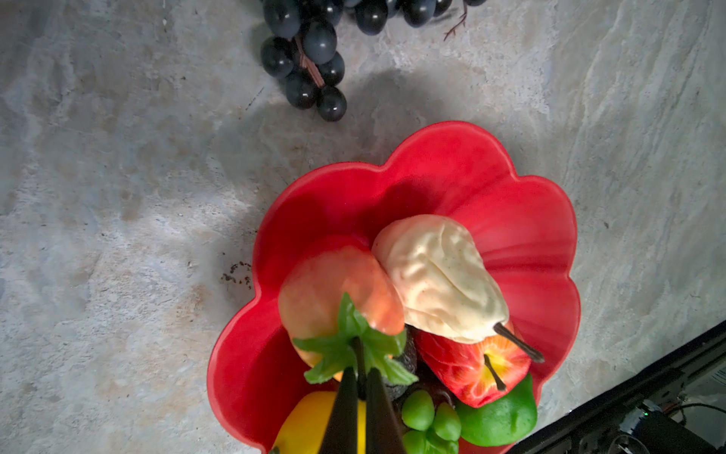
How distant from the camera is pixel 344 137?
0.561 ft

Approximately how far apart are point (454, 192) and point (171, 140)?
17.7cm

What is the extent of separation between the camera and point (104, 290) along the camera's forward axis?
15.2 centimetres

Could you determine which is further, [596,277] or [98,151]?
[596,277]

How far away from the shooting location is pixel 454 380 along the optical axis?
0.530ft

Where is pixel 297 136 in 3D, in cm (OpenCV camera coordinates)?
(-3.9, -5.7, 16.3)

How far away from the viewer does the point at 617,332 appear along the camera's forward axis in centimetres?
30.5

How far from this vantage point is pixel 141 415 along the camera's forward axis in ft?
0.57

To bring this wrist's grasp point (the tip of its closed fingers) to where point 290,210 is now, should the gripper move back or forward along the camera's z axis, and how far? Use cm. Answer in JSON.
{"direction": "forward", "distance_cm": 3.0}

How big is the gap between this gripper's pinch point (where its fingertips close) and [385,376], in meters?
0.01

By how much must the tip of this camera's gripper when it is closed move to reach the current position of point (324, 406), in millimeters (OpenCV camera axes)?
(-19, 41, 47)

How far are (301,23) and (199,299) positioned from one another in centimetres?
16.3

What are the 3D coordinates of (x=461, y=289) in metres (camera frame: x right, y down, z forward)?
(0.049, 0.026, 0.121)

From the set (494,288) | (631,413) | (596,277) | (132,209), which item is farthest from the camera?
(631,413)

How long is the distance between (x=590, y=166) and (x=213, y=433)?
0.38 meters

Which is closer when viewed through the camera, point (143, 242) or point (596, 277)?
point (143, 242)

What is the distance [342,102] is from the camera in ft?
0.50

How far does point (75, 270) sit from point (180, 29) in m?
0.14

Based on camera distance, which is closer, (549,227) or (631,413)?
(549,227)

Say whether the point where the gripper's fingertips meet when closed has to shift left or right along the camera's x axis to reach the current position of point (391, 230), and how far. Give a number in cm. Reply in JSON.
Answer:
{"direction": "right", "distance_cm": 1.9}

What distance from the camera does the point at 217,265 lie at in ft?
0.55

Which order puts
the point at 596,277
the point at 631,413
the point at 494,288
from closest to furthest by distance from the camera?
the point at 494,288 < the point at 596,277 < the point at 631,413

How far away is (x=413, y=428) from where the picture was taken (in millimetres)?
167

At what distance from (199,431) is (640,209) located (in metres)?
0.46

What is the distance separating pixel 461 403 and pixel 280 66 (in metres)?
0.24

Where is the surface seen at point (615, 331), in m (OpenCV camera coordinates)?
(0.307, 0.112, 0.303)

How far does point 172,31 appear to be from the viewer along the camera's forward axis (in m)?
0.14
